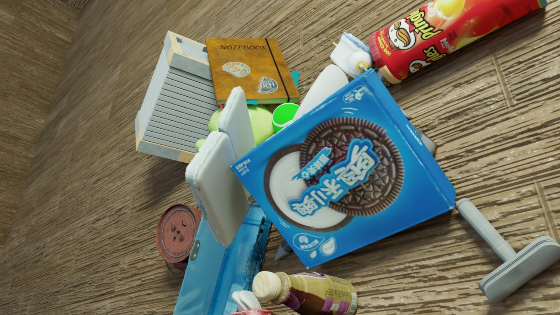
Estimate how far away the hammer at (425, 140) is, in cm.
63.4
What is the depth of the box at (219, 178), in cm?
63.4
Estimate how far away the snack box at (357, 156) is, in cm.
54.6
